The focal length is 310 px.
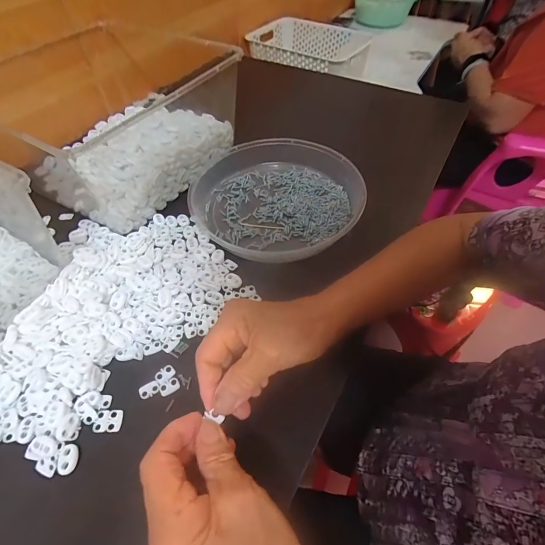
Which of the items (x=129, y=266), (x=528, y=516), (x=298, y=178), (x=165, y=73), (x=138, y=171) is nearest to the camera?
(x=528, y=516)

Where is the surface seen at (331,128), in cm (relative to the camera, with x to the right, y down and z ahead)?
(17.2, -41.8, 91.1)

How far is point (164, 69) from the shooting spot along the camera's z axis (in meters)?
0.651

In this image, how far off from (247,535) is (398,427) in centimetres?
25.4

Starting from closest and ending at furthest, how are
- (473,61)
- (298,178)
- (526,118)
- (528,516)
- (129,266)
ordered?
1. (528,516)
2. (129,266)
3. (298,178)
4. (526,118)
5. (473,61)

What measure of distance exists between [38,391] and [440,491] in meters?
0.367

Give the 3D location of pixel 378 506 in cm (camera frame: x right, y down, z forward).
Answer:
(11.0, 24.2, 32.5)

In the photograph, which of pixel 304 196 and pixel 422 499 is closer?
pixel 422 499

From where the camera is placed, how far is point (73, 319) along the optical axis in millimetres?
325

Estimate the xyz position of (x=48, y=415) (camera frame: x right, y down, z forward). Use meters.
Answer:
(-0.200, 0.127, 0.280)

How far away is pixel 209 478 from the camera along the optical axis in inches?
7.44

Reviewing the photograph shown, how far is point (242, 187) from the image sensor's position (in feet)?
1.579

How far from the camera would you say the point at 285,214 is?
440mm

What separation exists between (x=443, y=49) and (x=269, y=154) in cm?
95.2

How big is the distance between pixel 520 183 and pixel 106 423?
3.671 feet

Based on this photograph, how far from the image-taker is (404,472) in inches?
12.37

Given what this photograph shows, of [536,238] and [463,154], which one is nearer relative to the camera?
[536,238]

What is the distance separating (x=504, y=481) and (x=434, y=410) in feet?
0.388

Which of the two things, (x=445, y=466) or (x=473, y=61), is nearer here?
(x=445, y=466)

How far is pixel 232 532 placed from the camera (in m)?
0.157

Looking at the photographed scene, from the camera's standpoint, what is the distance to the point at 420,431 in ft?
1.072

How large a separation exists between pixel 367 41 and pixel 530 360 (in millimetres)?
980

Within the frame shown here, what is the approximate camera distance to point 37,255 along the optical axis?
1.285ft
